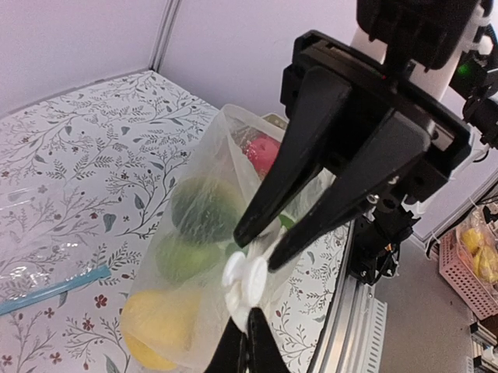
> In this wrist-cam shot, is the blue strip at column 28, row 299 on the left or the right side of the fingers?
left
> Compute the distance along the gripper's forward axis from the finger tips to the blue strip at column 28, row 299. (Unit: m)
0.08
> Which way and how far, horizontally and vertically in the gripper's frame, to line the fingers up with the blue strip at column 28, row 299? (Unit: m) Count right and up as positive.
(-0.26, -0.13)
